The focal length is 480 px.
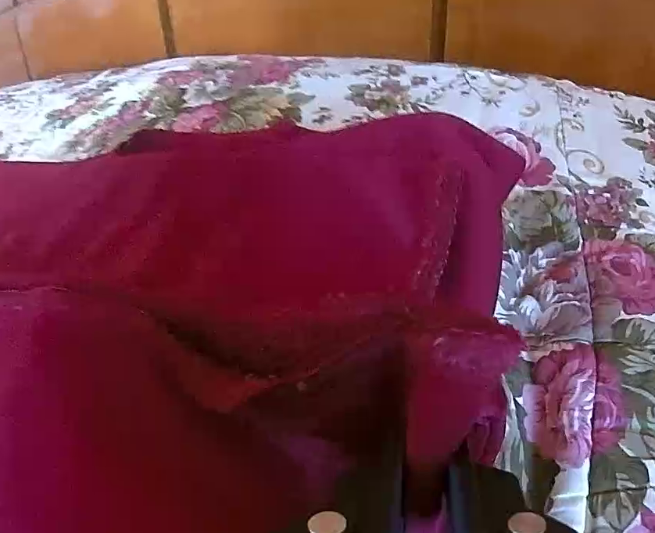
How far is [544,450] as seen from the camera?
0.502 feet

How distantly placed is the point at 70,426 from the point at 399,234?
0.14 meters

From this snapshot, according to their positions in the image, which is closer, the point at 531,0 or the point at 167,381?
the point at 167,381

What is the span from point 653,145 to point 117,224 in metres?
0.37

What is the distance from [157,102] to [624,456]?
1.571 ft

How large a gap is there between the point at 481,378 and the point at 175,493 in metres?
0.10

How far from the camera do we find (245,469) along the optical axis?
136 mm

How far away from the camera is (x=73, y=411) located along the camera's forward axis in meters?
0.15

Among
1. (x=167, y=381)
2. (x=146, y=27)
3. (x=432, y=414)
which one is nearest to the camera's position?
(x=432, y=414)

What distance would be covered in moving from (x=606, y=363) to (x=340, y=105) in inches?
11.39

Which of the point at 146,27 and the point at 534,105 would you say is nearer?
the point at 534,105

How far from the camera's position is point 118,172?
27.6 centimetres

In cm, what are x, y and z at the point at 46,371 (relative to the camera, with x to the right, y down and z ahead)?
(-10.7, 3.5, 15.5)

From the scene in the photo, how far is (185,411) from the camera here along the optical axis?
14.9 centimetres

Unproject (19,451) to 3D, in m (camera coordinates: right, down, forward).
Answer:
(-0.112, 0.059, 0.136)

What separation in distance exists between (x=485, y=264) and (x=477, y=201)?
3.3 centimetres

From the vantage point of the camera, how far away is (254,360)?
0.15 metres

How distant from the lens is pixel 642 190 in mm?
262

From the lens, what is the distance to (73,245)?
0.778 feet

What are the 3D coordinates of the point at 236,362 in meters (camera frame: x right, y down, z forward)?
(-0.030, 0.031, 0.155)

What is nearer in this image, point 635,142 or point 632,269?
point 632,269

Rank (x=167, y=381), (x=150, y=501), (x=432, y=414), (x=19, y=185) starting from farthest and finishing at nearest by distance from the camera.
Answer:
1. (x=19, y=185)
2. (x=167, y=381)
3. (x=150, y=501)
4. (x=432, y=414)

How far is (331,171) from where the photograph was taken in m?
0.23
